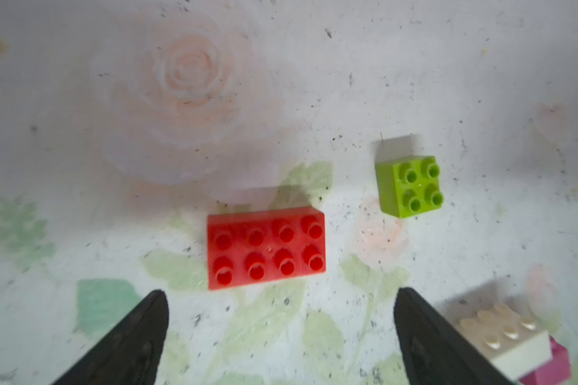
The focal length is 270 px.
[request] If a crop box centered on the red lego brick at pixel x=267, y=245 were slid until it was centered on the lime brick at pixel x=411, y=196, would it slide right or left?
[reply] right
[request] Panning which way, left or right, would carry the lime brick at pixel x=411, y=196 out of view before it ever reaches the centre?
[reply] left
